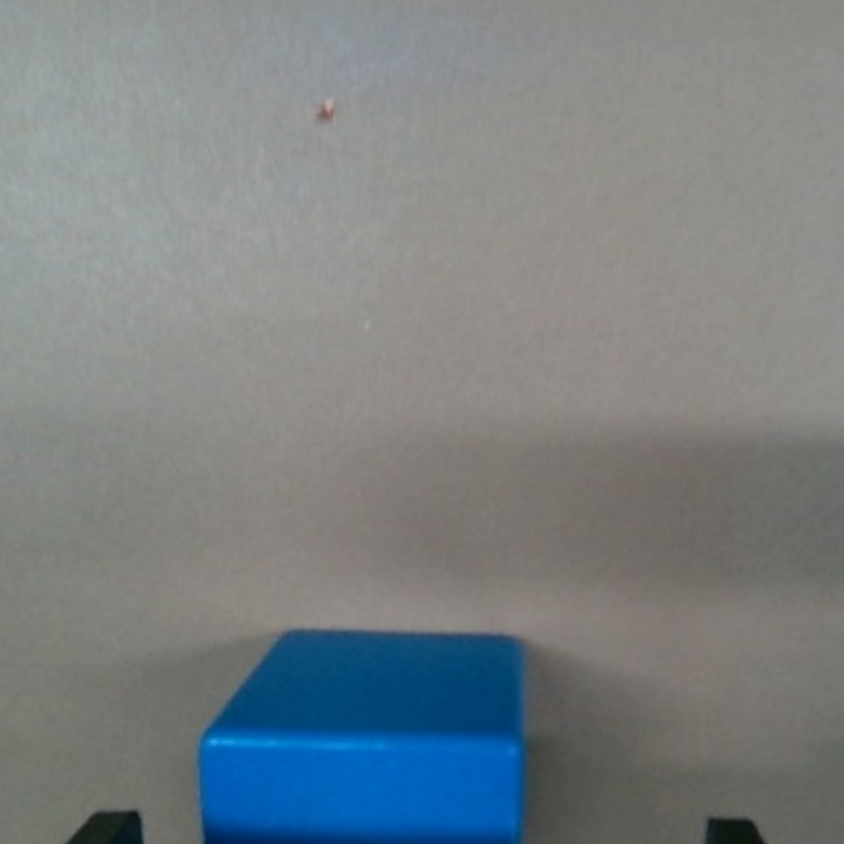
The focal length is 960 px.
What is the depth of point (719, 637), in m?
0.19
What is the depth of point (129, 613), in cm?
19.3
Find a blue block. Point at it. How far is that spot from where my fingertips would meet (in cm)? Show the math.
Where the fingertips would meet: pixel (434, 842), depth: about 16.4 cm
Blue block: pixel (361, 763), depth: about 14.2 cm
Forward = object depth - fingertip depth = 14.2 - 16.4 = -2.2 cm
Right of the fingertips: about -0.9 cm
Down from the fingertips: about -2.0 cm
Distance = sqrt(forward^2 + right^2 + down^2) = sqrt((-2.2)^2 + (-0.9)^2 + (-2.0)^2) = 3.1 cm
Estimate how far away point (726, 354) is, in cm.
18.3
